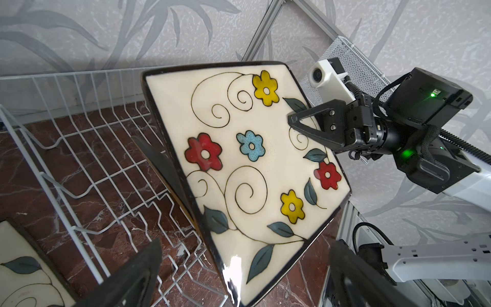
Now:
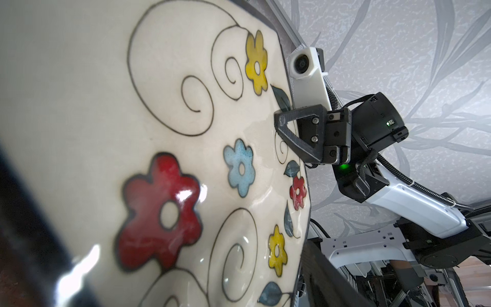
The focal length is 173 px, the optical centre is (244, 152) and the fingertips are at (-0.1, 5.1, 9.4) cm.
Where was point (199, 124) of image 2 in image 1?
[221, 123]
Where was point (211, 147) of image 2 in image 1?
[228, 133]
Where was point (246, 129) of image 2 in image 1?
[256, 125]
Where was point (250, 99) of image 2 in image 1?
[260, 109]
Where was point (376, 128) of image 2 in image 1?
[422, 103]
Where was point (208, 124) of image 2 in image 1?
[226, 123]
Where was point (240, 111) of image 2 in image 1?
[250, 116]
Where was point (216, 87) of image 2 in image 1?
[231, 106]
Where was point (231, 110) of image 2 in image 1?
[242, 116]
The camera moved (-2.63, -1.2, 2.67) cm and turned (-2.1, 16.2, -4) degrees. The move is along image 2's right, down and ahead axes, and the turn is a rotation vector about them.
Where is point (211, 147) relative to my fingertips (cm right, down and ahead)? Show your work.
In image 1: (228, 133)
Lens distortion: small
Without the rotation = (228, 133) rotated by (2.1, -16.2, 4) degrees = (177, 122)
Shift in x = 177 - 211 = -34 px
Pixels from centre = 177 - 244 = -67 px
Depth = (focal length * move right - pixels from centre * move ahead) / shift = (173 * (-2.63) - (-67) * 2.67) / (-34) = (-454.99 - (-178.89)) / (-34) = -276.1 / (-34) = 8.1 cm
Right of the camera = (x - centre x) * depth / focal length = (211 - 244) * 8.1 / 173 = -1.5 cm
Down from the camera = (y - centre y) * depth / focal length = (147 - 152) * 8.1 / 173 = -0.2 cm
From the fingertips = (right, down, depth) - fingertips = (-1.5, -0.2, 8.1) - (-0.1, 5.1, 9.4) = (-1.4, -5.3, -1.3) cm
Is that point where the fingertips would close? no
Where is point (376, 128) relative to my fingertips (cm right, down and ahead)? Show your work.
In image 1: (422, 103)
Lens distortion: small
Without the rotation = (422, 103) rotated by (2.1, -16.2, 4) degrees = (346, 115)
Shift in x = 346 - 376 = -30 px
Pixels from centre = 346 - 244 = 102 px
Depth = (focal length * move right - pixels from centre * move ahead) / shift = (173 * (-2.63) - 102 * 2.67) / (-30) = (-454.99 - 272.34) / (-30) = -727.33 / (-30) = 24.2 cm
Right of the camera ~ 18.5 cm
Down from the camera ~ -3.2 cm
From the fingertips = (right, down, depth) - fingertips = (18.5, -3.2, 24.2) - (-0.1, 5.1, 9.4) = (18.6, -8.3, 14.8) cm
Is that point where the fingertips would close? no
